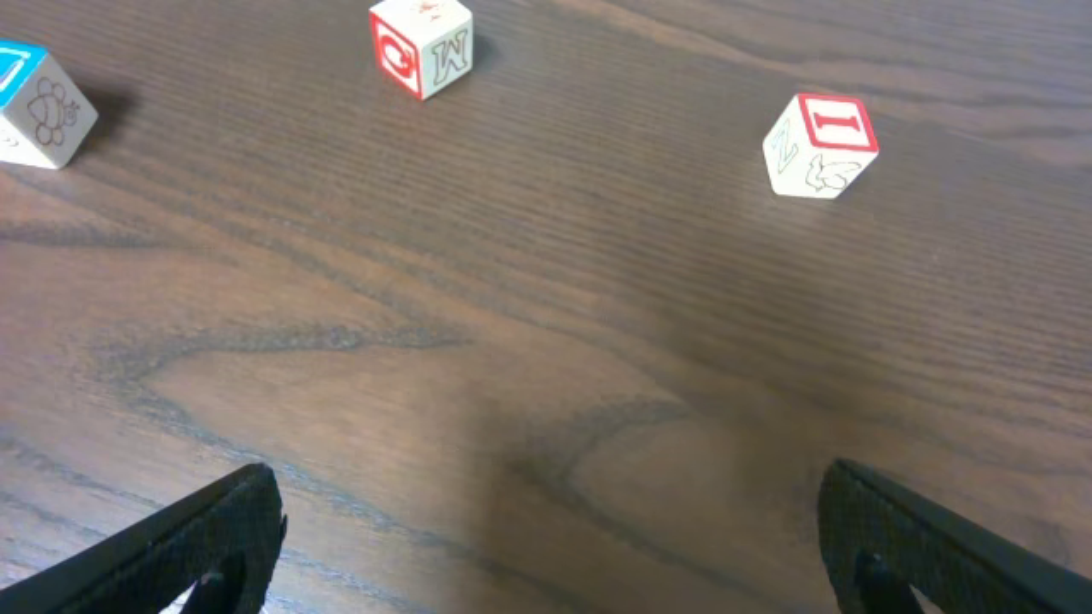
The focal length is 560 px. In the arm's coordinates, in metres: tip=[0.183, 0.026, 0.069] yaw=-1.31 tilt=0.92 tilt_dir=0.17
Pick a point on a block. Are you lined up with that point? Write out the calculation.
Block: at (821, 145)
Going straight down, the gripper lands at: (510, 545)
Offset right in the image: about 0.114 m
Offset up in the image: about 0.141 m
Image right, in the arm's axes = (cos(yaw), sin(yaw)) = (cos(-1.31), sin(-1.31)) = (0.258, -0.966)
Image up, in the arm's axes = (-sin(yaw), cos(yaw)) = (0.966, 0.258)
Move = offset right * image right + offset up * image up = 0.114 * (0.258, -0.966) + 0.141 * (0.966, 0.258) = (0.166, -0.074) m
Target = tip + move = (0.183, 0.026) + (0.166, -0.074) = (0.349, -0.048) m
Length of the move = sqrt(0.166^2 + (-0.074)^2) = 0.182 m
Lined up (within 0.02 m)? 0.182 >= 0.02, so no
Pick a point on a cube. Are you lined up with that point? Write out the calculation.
Cube: at (46, 113)
Going straight down, the gripper lands at: (510, 545)
Offset right in the image: about -0.170 m
Offset up in the image: about 0.136 m
Image right, in the arm's axes = (cos(yaw), sin(yaw)) = (cos(-1.31), sin(-1.31)) = (0.258, -0.966)
Image up, in the arm's axes = (-sin(yaw), cos(yaw)) = (0.966, 0.258)
Move = offset right * image right + offset up * image up = -0.170 * (0.258, -0.966) + 0.136 * (0.966, 0.258) = (0.088, 0.199) m
Target = tip + move = (0.183, 0.026) + (0.088, 0.199) = (0.271, 0.225) m
Length of the move = sqrt(0.088^2 + 0.199^2) = 0.218 m
Lined up (within 0.02 m)? 0.218 >= 0.02, so no
